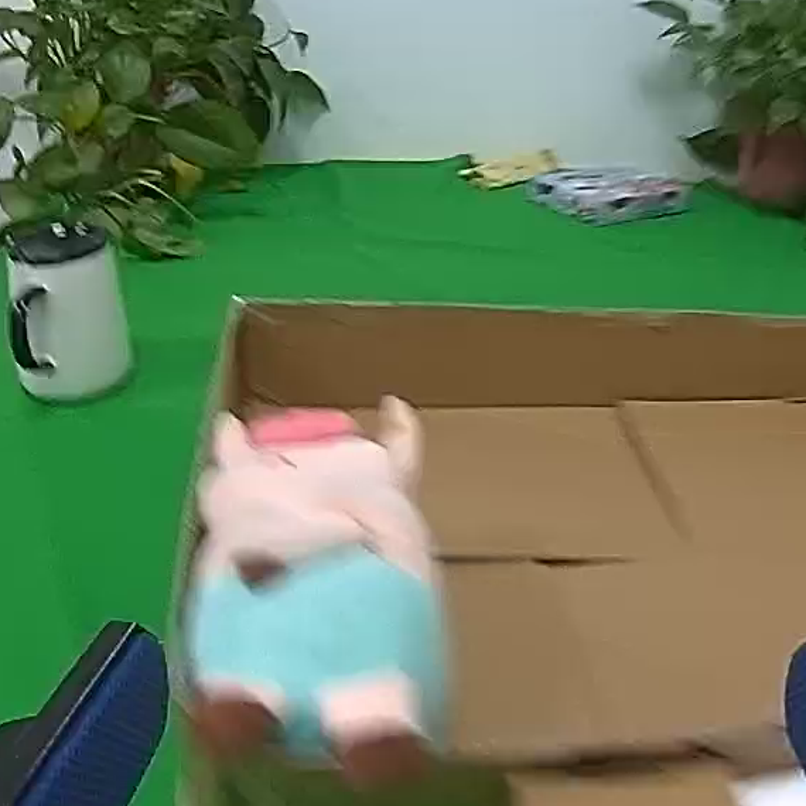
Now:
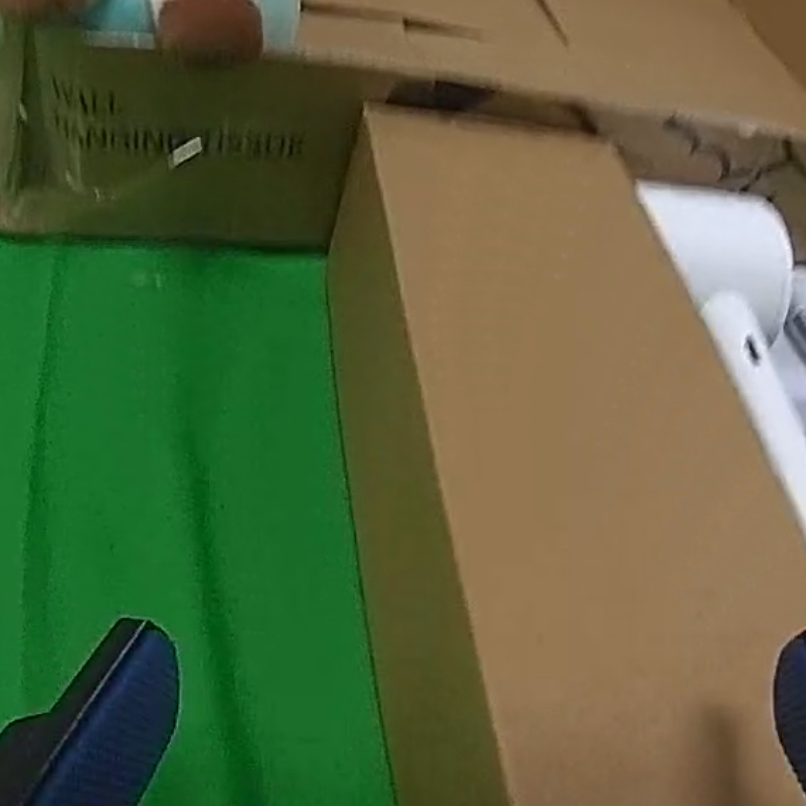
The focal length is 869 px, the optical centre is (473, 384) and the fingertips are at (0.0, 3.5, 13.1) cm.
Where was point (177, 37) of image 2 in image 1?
[355, 775]
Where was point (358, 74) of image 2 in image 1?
[505, 765]
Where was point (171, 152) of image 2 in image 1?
out of view
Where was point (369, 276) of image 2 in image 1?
out of view
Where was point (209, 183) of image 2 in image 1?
out of view
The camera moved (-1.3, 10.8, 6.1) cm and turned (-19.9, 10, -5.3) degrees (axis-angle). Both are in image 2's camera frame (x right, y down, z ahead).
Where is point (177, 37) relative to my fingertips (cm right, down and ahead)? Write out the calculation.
Match in image 1: (355, 775)
Lens distortion: too large to triangulate
Depth: about 19.3 cm
Right of the camera: about -7.3 cm
Down from the camera: about -8.5 cm
From the fingertips = (right, down, depth) - fingertips = (-7.3, -8.5, 19.3) - (0.0, 3.5, 13.1) = (-7.3, -12.0, 6.2) cm
Between the fingers? no
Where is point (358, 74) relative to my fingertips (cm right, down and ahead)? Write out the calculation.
Match in image 1: (505, 765)
Lens distortion: too large to triangulate
Depth: about 22.4 cm
Right of the camera: about -3.1 cm
Down from the camera: about -8.4 cm
From the fingertips = (right, down, depth) - fingertips = (-3.1, -8.4, 22.4) - (0.0, 3.5, 13.1) = (-3.1, -11.9, 9.3) cm
Between the fingers? no
